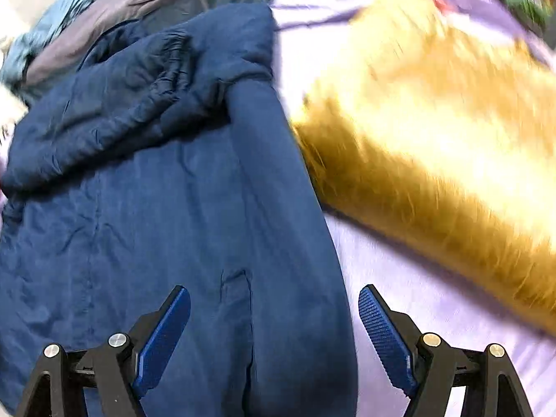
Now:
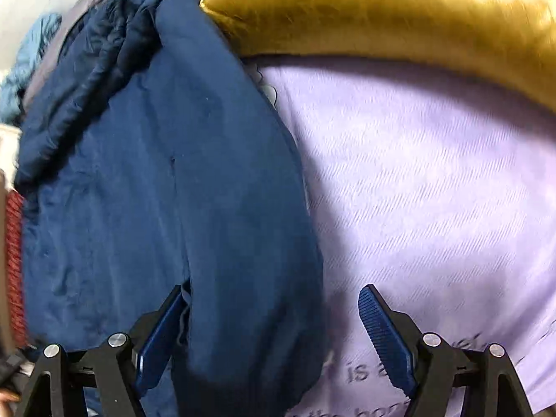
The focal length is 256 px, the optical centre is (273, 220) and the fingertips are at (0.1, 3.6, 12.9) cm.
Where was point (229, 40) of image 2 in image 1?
[311, 181]
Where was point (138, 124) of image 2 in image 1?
[172, 202]
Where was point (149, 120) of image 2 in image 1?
[189, 207]
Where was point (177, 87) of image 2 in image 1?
[234, 193]
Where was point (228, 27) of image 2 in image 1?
[317, 177]
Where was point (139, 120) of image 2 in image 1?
[175, 199]
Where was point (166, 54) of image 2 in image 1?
[224, 143]
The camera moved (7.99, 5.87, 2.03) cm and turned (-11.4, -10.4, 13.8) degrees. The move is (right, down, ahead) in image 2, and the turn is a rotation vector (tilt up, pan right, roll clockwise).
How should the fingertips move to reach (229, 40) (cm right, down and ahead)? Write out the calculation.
Match in image 1: (311, 181)
Lens distortion: too large to triangulate
Estimated depth ≈ 15.8 cm
Right of the camera ≈ -3.4 cm
Down from the camera ≈ -13.7 cm
Offset = (right, down, depth) − fingertips = (-3.4, -13.7, 15.8) − (0.1, 3.6, 12.9) = (-3.5, -17.3, 2.9) cm
Between the fingers? no
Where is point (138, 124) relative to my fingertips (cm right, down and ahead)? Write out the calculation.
Match in image 1: (172, 202)
Lens distortion: too large to triangulate
Estimated depth ≈ 21.8 cm
Right of the camera ≈ -13.5 cm
Down from the camera ≈ -9.6 cm
Offset = (right, down, depth) − fingertips = (-13.5, -9.6, 21.8) − (0.1, 3.6, 12.9) = (-13.6, -13.2, 8.9) cm
Between the fingers? no
